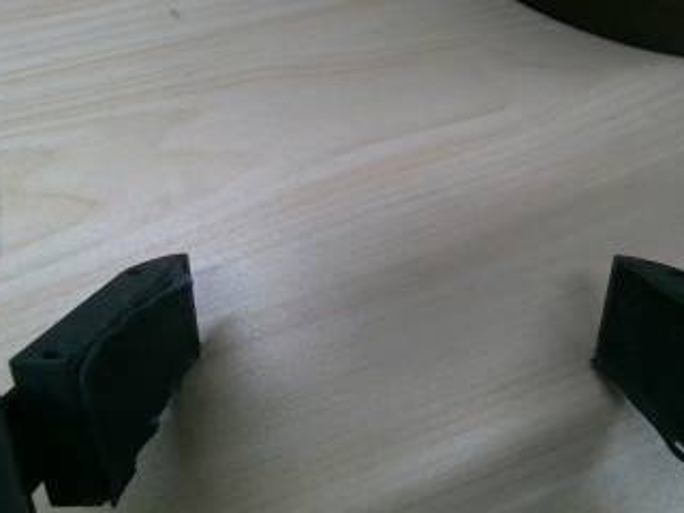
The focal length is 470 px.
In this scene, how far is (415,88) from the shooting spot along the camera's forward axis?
137 mm

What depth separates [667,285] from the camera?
2.86 inches

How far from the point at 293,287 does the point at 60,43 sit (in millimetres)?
116

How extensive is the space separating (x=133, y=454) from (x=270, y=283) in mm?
49

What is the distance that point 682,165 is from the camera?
0.400 feet

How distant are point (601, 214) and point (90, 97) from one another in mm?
148

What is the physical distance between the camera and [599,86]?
0.135 metres

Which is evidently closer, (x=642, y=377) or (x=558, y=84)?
(x=642, y=377)

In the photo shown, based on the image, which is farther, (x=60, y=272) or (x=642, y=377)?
(x=60, y=272)

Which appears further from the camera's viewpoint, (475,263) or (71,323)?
(475,263)

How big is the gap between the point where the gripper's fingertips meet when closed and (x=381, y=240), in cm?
1.2

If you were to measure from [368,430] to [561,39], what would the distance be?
133 mm

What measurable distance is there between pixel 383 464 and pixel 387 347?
0.024 m

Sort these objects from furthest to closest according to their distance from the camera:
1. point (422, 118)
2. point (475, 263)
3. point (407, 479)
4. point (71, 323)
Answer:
1. point (422, 118)
2. point (475, 263)
3. point (407, 479)
4. point (71, 323)

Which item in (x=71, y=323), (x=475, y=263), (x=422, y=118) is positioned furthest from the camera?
(x=422, y=118)

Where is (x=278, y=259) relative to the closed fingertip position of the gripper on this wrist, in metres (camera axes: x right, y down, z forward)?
(-0.029, -0.007, 0.001)

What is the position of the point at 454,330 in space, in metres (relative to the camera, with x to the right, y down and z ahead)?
(0.025, 0.017, 0.104)

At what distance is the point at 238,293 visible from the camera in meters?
0.110

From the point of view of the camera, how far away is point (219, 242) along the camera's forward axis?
0.117m

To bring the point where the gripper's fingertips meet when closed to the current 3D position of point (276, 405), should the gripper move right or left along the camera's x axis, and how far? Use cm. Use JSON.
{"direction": "left", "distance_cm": 2.8}

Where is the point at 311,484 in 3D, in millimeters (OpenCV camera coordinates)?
(-6, 45, 92)

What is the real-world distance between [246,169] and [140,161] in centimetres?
3.0

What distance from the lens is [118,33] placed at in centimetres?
15.2

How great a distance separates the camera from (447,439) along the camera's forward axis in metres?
0.094

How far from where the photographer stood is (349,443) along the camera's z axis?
9.5 cm

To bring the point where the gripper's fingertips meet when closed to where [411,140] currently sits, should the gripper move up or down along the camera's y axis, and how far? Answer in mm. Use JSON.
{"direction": "up", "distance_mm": 40}

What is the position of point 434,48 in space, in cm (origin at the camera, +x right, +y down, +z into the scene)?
(2.9, -6.6, 14.5)
